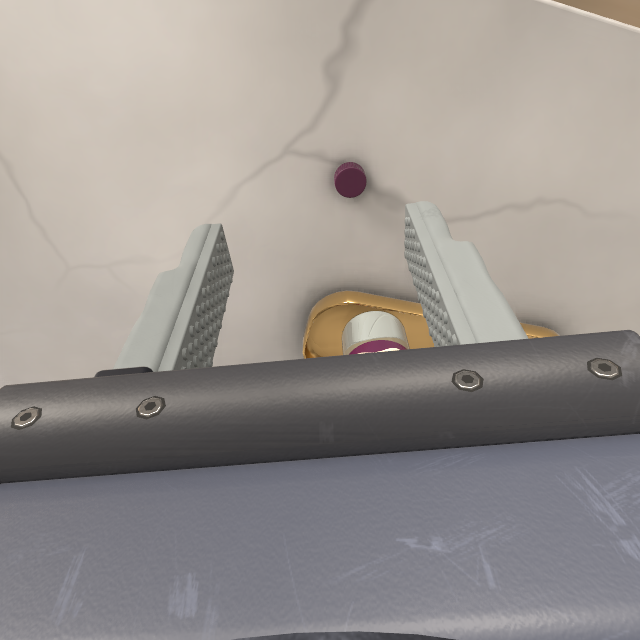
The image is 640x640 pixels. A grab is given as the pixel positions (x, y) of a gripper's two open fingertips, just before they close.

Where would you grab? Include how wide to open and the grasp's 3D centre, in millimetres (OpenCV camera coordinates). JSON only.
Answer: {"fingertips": [[324, 183], [375, 171]], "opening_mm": 54, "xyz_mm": [31, -149, 481]}

